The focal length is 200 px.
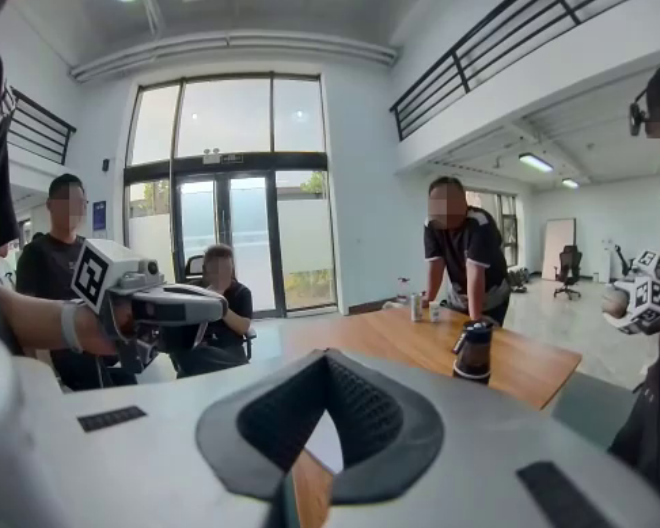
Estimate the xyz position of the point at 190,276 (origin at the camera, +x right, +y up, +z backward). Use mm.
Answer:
(-1188, -117, -1555)

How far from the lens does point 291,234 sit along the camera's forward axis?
331.8 cm

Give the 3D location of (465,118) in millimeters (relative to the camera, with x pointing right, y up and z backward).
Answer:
(1575, 1650, -1798)

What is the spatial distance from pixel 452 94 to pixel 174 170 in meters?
4.29

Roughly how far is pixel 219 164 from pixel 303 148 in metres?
1.44

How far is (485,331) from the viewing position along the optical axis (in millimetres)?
383

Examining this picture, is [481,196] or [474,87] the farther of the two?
[481,196]

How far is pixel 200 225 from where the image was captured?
2914mm

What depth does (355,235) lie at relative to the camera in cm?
329.2

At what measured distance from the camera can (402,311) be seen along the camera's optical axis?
1.26 m

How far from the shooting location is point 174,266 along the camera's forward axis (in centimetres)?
279.2

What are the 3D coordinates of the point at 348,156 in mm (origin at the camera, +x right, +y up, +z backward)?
(311, 1775, -3140)

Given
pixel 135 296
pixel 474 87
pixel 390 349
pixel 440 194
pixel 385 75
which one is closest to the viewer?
pixel 135 296

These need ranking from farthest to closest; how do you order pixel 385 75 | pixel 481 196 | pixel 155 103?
pixel 481 196 > pixel 385 75 > pixel 155 103

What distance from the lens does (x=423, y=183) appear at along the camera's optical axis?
353.3 centimetres

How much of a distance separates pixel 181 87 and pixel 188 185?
1.96 metres

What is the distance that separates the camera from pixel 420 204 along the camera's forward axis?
3.55 metres

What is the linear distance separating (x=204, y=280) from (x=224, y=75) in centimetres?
396.7

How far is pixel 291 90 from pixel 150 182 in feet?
9.81

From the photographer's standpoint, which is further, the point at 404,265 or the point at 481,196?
the point at 481,196

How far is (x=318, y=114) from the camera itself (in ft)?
10.53

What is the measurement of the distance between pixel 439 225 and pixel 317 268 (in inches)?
100.30
